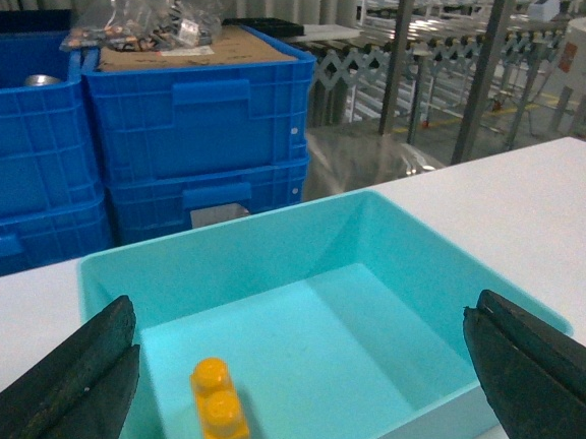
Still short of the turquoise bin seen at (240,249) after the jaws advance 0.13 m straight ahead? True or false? True.
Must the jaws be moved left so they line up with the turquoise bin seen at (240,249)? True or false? True.
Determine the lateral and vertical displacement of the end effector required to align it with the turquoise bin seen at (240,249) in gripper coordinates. 0.037 m to the left and 0.180 m down.
